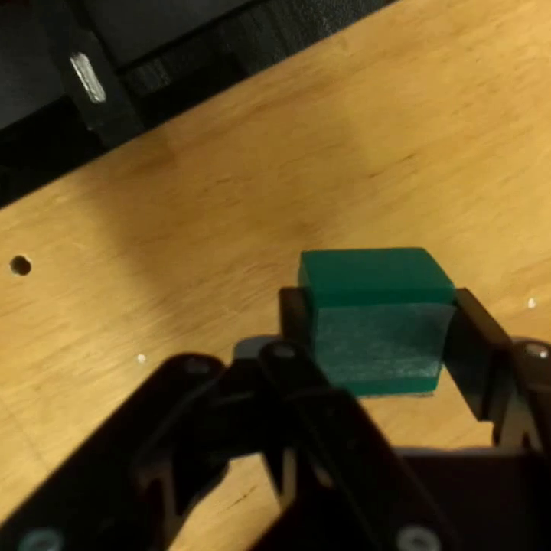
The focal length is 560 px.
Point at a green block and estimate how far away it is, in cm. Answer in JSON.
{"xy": [383, 345], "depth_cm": 15.7}
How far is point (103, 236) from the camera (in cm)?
25.4
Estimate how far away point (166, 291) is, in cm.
26.1
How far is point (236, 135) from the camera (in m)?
0.256
